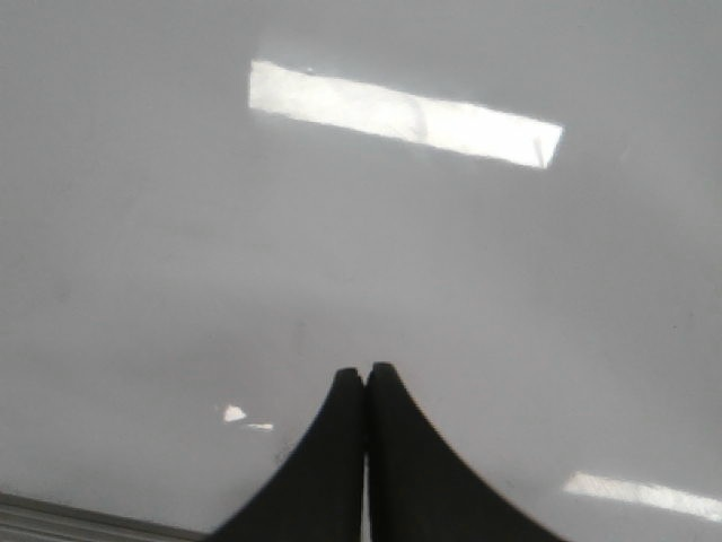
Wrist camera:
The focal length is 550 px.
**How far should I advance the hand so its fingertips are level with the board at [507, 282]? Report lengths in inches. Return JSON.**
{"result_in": 4}

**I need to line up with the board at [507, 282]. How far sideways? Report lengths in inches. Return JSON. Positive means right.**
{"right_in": 2}

